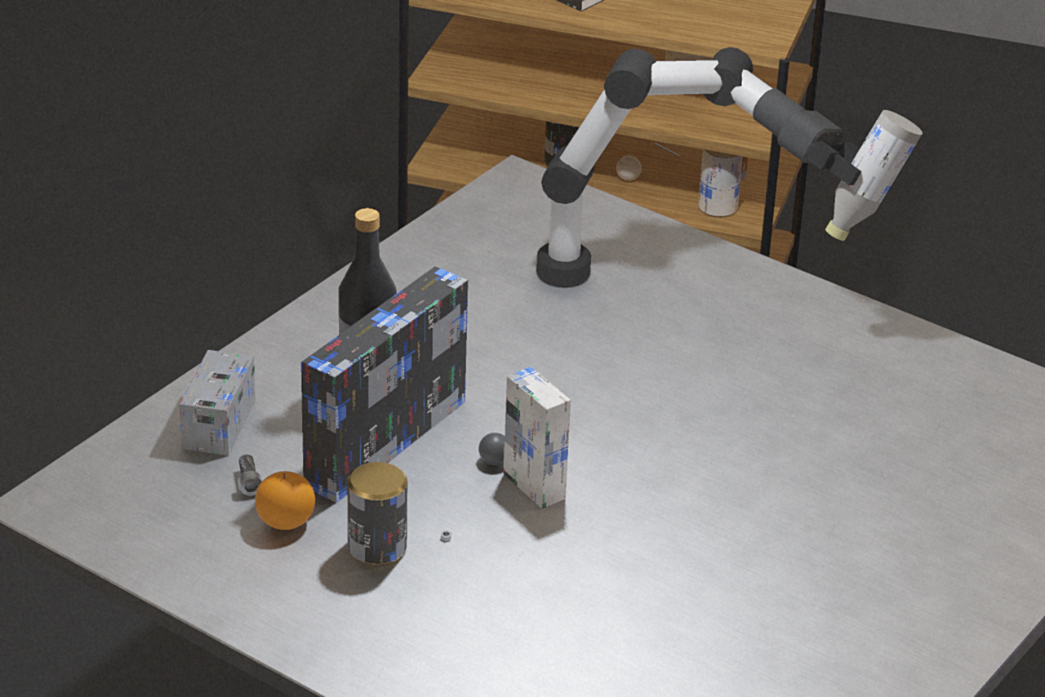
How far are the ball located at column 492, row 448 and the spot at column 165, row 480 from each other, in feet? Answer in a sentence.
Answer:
As the crow flies, the ball located at column 492, row 448 to the spot at column 165, row 480 is 1.4 feet.
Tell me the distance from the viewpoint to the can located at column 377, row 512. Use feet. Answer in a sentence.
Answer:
The z-distance from the camera to the can located at column 377, row 512 is 10.4 feet.
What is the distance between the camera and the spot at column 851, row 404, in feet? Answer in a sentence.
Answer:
Relative to the camera, the spot at column 851, row 404 sits at a depth of 11.6 feet.
